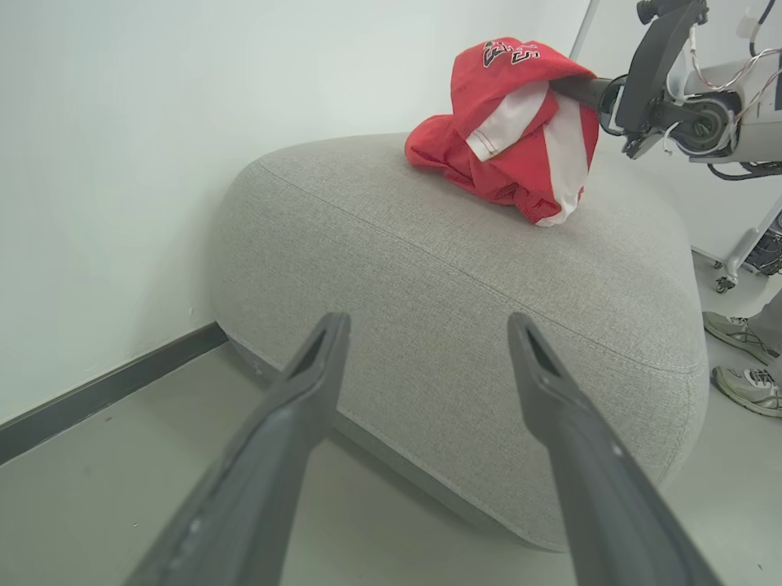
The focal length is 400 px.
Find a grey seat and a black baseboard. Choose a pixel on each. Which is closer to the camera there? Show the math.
Grey seat: pixel (455, 269), depth ≈ 35.9 cm
Black baseboard: pixel (64, 407), depth ≈ 43.8 cm
Compare the depths: 35.9 < 43.8
Closer to the camera: grey seat
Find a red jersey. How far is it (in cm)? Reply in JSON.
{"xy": [521, 122], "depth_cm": 35.2}
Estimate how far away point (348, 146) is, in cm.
49.4
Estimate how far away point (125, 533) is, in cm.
38.8
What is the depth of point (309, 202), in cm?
40.0
